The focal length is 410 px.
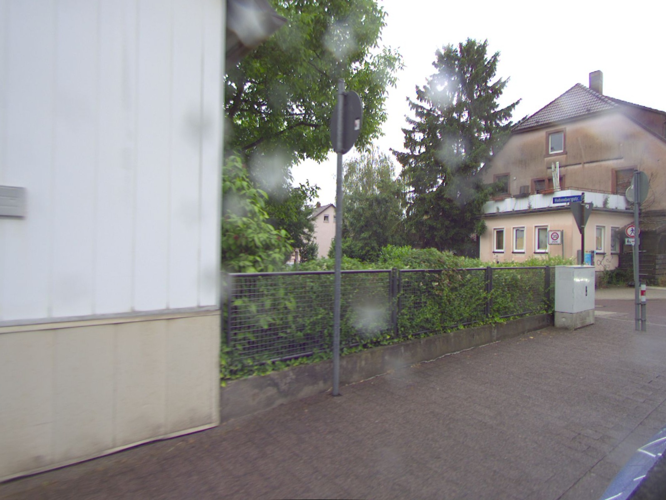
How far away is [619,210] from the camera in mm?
22095

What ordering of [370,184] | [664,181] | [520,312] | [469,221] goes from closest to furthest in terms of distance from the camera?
[520,312] < [664,181] < [469,221] < [370,184]

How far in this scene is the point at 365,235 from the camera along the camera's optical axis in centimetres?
4116

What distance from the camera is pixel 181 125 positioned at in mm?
3148

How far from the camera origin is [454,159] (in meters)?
25.8

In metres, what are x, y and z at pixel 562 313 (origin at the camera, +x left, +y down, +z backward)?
(-4.25, 1.13, -7.81)

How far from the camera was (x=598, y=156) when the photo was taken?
2497 cm

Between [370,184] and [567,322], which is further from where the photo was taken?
[370,184]

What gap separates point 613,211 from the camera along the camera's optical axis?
22.1 meters

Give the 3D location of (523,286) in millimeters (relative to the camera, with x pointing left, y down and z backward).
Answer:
(-3337, 615, -7409)

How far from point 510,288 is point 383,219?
115ft

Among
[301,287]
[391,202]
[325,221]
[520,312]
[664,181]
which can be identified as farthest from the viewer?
[325,221]

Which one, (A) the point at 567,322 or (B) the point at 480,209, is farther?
(B) the point at 480,209

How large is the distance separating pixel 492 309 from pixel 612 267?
1972cm

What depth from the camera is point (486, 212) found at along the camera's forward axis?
85.1ft

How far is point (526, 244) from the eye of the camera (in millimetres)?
23331

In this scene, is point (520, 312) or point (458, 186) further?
point (458, 186)

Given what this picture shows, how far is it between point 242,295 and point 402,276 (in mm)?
1927

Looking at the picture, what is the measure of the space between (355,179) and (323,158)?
32.3 meters

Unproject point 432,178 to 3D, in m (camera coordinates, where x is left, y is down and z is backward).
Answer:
(-6.48, -4.52, -27.35)

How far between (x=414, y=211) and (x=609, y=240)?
13464mm

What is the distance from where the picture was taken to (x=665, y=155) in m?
22.6

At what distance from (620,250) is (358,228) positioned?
24.0 meters
